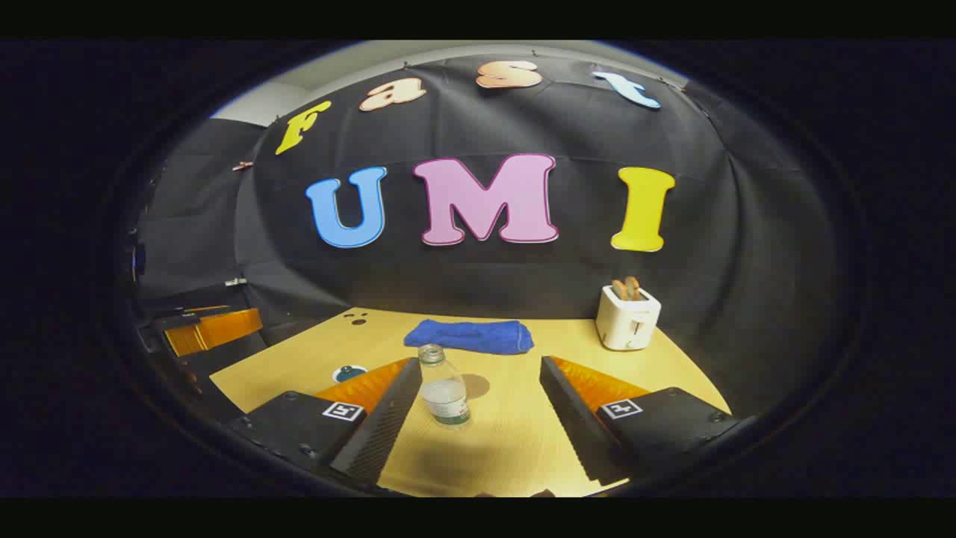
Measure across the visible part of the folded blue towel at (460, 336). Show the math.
Actual span ~ 34.8 cm
Edges: (406, 336), (532, 338)
Span in pixels = sqrt((532 - 406)**2 + (338 - 336)**2) = 126 px
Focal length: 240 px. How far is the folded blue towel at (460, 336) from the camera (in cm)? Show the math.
Depth = focal length * actual span / span in pixels = 240 * 34.8 / 126 = 66.3 cm
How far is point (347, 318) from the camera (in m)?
0.763
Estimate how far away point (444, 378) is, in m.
0.253
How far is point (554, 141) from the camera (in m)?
0.519
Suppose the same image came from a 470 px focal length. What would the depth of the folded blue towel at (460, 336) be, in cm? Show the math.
Depth = focal length * actual span / span in pixels = 470 * 34.8 / 126 = 129.8 cm
